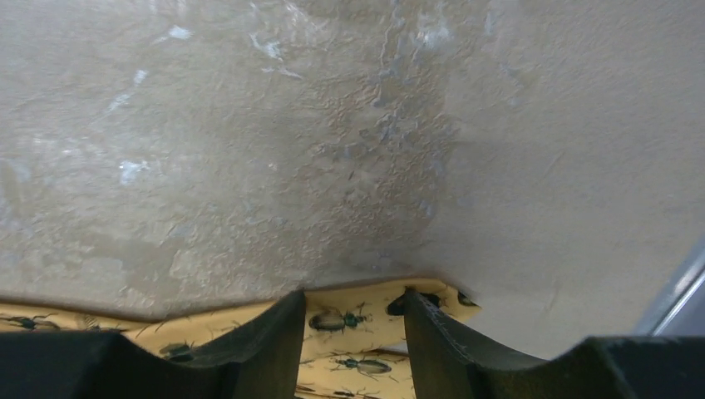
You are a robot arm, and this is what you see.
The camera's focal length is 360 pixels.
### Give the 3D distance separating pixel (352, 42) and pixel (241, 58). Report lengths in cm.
3.4 cm

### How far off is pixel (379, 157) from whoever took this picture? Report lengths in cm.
12.4 cm

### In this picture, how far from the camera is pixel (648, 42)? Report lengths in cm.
10.7 cm

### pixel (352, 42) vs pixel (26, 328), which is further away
Pixel (26, 328)

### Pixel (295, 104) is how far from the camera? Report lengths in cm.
11.5 cm

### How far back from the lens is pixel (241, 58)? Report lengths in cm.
10.8 cm

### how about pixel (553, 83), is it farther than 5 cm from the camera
Yes

